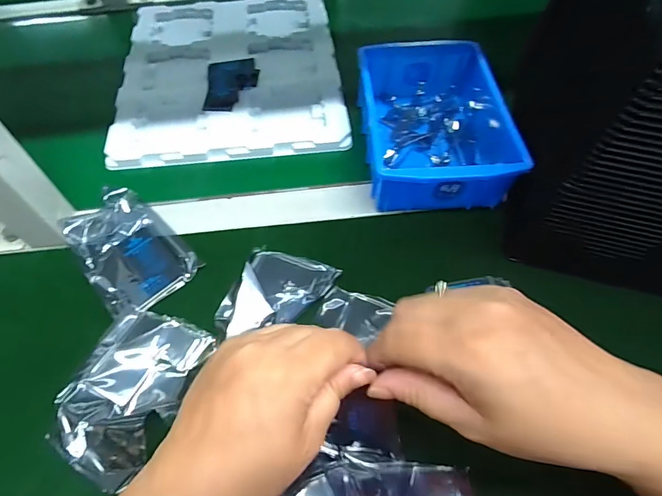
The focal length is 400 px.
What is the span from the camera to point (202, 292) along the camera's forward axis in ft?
1.161

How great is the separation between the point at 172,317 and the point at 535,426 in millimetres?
275

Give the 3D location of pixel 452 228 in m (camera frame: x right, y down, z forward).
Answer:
(0.117, -0.019, 0.408)

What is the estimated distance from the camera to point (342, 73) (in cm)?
52.1

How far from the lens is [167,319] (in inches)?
13.28

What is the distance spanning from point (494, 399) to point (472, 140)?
34.6 cm

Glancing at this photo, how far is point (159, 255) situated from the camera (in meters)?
0.372

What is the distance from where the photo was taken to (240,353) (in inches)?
7.31

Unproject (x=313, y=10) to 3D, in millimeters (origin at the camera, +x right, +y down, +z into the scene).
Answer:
(-29, -355, 602)

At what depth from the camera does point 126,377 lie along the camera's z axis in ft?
1.009

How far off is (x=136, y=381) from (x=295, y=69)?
419 mm

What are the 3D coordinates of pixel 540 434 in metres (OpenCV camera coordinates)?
(0.088, 0.080, 0.182)

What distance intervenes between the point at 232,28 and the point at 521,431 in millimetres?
599

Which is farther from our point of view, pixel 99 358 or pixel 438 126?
pixel 438 126

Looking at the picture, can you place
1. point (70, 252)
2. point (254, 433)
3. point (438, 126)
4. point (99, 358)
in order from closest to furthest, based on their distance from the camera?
1. point (254, 433)
2. point (99, 358)
3. point (70, 252)
4. point (438, 126)

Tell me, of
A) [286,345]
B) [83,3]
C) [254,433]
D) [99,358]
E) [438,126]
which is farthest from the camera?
[83,3]

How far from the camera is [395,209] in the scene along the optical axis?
0.404 meters

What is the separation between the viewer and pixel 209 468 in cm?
17.0

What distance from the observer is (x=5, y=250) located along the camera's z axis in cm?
37.4

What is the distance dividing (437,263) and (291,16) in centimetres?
44.4

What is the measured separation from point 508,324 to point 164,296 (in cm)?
28.2

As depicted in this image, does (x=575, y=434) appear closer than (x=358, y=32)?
Yes
